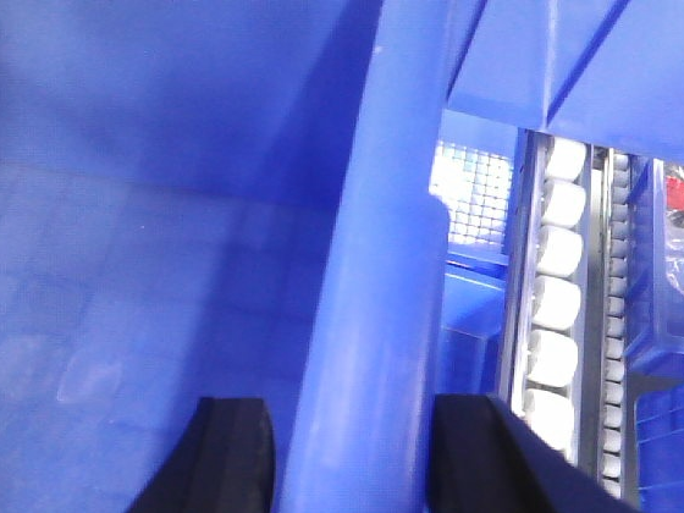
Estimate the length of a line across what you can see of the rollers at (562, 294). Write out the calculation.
Real span ≈ 3.0 cm
Edge pixels: (532, 293), (582, 296)
Apparent span = √((582 − 532)² + (296 − 293)²) = 50 px
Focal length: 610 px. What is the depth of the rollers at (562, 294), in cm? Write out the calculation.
Depth = focal length × real span ÷ apparent span = 610 × 3.0 ÷ 50 = 36.6 cm
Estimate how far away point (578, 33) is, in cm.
34.3
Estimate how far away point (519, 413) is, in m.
0.350
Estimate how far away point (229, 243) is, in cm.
30.6
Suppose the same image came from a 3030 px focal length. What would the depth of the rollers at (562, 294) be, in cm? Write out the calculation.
Depth = focal length × real span ÷ apparent span = 3030 × 3.0 ÷ 50 = 181.8 cm
